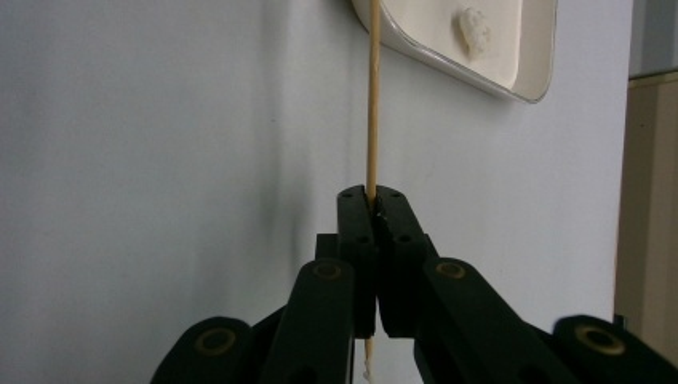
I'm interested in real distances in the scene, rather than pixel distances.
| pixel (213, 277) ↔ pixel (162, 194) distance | 2.9 centimeters. |
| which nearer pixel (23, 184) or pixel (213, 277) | Pixel (23, 184). |
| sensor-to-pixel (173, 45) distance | 9.5 centimeters. |
